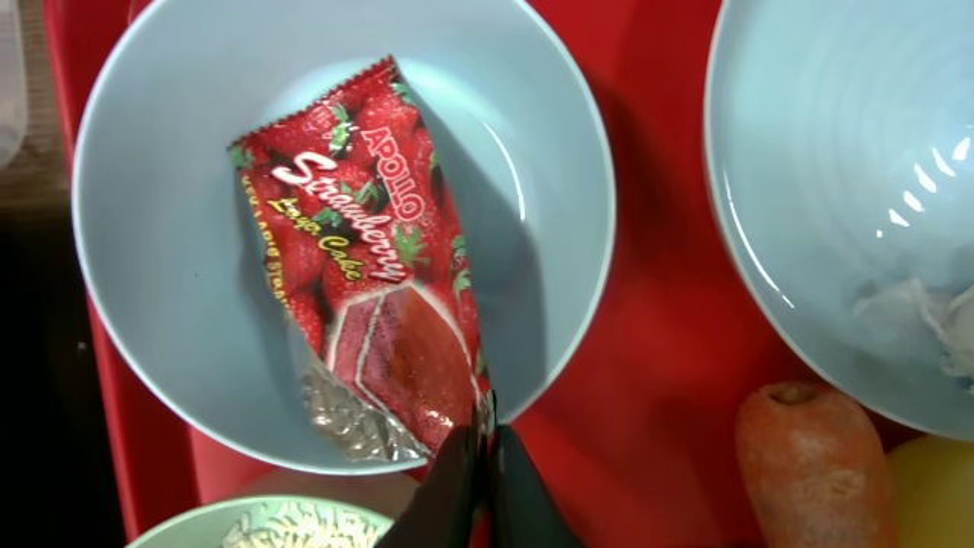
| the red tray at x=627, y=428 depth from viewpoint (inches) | 6.4 |
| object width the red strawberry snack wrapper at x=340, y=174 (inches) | 2.0 |
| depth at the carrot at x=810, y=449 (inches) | 5.0 |
